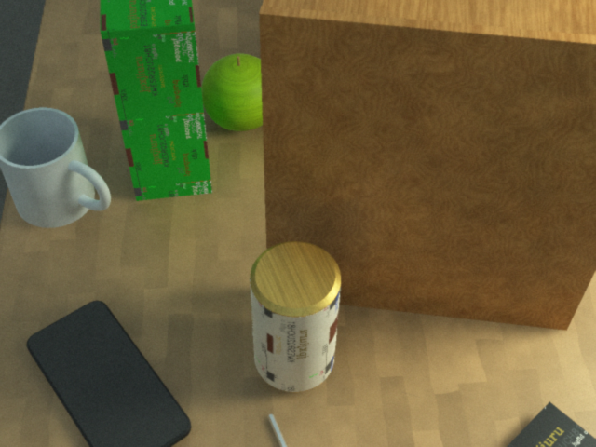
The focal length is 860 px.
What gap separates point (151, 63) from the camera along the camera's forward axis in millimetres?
694

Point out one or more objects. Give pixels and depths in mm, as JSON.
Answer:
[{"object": "mug", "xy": [54, 181], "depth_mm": 755}, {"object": "box", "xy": [157, 95], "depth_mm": 721}]

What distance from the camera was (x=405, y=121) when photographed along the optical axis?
1.871 feet

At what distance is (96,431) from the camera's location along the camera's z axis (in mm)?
666

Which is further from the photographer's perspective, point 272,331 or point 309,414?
point 309,414

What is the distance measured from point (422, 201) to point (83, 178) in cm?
32.6

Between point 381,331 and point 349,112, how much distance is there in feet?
0.77

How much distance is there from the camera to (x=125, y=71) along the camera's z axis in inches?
27.38

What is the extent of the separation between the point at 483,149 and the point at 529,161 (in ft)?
0.11

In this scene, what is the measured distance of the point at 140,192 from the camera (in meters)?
0.81

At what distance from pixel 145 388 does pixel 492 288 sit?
291 mm

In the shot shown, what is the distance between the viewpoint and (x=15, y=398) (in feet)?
2.27

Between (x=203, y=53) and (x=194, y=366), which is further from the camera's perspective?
(x=203, y=53)

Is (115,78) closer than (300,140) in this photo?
No

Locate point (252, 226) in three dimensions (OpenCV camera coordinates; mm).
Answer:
(-42, 3, 803)

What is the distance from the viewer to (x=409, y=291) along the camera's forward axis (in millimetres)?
722

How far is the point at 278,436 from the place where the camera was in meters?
0.67

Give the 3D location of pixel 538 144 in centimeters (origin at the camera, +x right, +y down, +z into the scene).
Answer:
(15.9, -5.2, 57.1)
